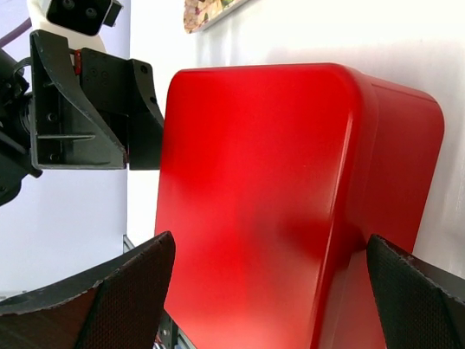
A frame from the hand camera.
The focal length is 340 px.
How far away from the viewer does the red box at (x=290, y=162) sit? Estimated at 148 millimetres.
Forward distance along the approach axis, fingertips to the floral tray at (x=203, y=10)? 337 millimetres in the pointing direction.
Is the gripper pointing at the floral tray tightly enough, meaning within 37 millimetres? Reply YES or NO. NO
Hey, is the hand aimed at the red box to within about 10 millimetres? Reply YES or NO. NO
